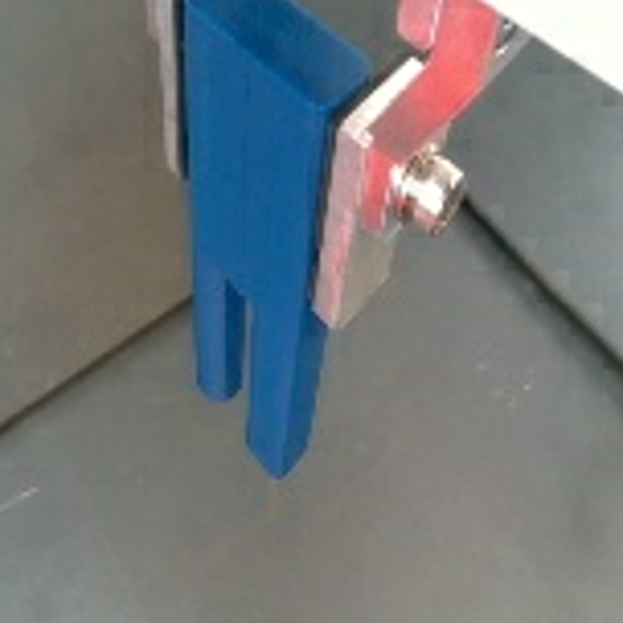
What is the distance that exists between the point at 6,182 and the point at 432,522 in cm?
23.0

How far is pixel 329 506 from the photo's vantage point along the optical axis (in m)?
0.30

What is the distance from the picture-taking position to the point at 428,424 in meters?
0.33

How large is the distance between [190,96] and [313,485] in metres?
0.20

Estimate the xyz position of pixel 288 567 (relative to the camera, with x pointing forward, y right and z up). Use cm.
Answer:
(28.4, -1.0, -8.6)

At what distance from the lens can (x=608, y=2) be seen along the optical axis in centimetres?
7.0

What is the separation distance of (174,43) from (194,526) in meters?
0.20

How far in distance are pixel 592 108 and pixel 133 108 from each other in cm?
24.3

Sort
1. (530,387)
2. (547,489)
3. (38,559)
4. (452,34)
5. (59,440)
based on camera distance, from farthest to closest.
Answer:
(530,387)
(547,489)
(59,440)
(38,559)
(452,34)

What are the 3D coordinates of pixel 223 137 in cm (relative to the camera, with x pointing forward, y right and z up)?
(13.3, -1.8, 2.7)

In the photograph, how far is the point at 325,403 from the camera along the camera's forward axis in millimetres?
326

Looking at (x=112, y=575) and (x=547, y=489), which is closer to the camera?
(x=112, y=575)

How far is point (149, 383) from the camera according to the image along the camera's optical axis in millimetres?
319

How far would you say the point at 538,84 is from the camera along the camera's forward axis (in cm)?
37.9

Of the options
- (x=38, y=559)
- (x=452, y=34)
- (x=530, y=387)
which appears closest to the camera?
(x=452, y=34)

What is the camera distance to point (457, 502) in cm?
31.0

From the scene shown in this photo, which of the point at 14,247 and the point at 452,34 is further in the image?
the point at 14,247

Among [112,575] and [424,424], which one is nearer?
[112,575]

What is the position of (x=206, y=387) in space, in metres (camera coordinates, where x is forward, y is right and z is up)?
(0.194, -0.032, -0.017)

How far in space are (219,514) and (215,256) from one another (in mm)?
160

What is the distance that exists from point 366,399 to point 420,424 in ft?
0.09

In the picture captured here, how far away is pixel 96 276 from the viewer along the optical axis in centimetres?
30.9

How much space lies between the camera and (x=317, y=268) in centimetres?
13.4
